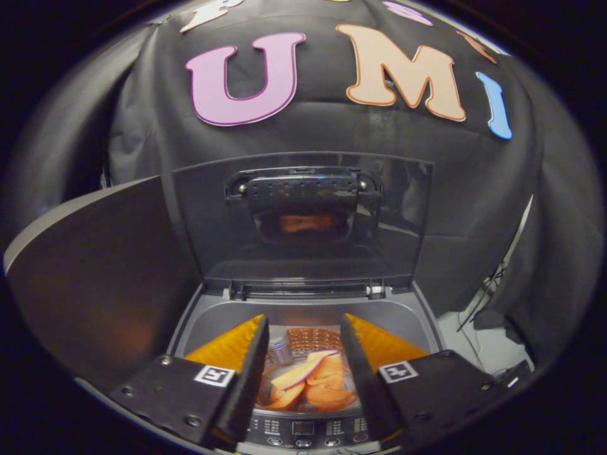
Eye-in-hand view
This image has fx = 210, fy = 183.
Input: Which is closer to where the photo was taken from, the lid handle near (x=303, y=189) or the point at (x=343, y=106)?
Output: The lid handle near (x=303, y=189).
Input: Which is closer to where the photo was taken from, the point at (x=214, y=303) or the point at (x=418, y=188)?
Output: The point at (x=418, y=188).
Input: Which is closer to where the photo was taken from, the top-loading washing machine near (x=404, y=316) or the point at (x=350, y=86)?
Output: The top-loading washing machine near (x=404, y=316).
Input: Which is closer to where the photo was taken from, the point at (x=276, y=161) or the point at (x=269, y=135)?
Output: The point at (x=276, y=161).
